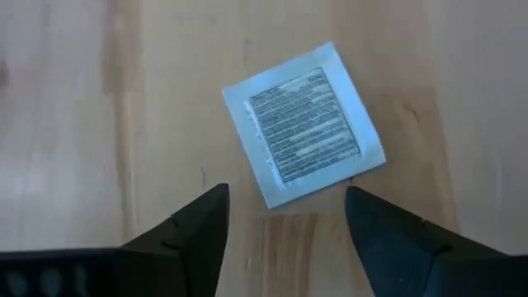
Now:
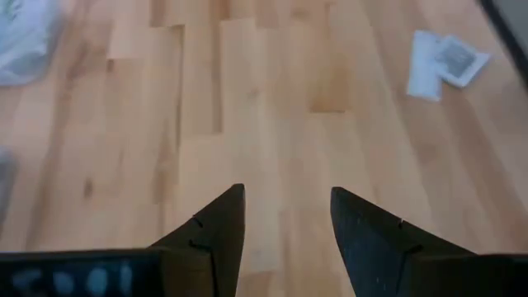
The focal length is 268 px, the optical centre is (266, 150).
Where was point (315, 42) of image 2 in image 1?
out of view
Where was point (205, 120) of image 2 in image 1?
out of view
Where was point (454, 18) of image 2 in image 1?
out of view
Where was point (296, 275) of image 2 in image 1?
hidden
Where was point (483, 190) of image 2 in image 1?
out of view
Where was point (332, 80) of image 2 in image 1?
out of view
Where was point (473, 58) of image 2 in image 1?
out of view
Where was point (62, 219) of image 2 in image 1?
out of view
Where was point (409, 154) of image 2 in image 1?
out of view
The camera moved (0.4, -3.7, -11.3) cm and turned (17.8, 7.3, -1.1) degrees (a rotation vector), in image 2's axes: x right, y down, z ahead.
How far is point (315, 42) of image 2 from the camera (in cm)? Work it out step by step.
Same point in image 1: out of view, so can't triangulate
Estimated depth: about 30.6 cm
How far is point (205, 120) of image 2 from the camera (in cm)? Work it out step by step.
Same point in image 1: out of view, so can't triangulate
Estimated depth: about 26.9 cm
